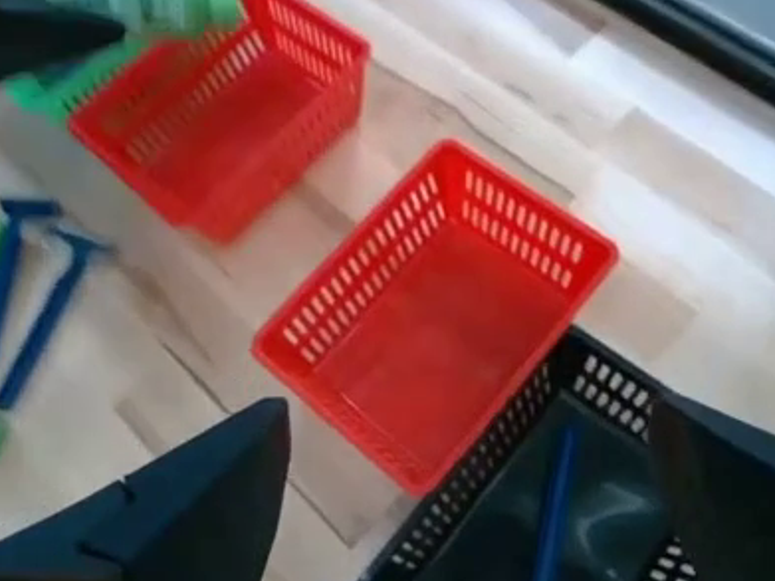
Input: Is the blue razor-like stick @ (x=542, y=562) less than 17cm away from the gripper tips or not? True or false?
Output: false
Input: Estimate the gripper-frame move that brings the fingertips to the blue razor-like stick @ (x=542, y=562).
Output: 4.5cm right, 15.6cm down, 14.9cm forward
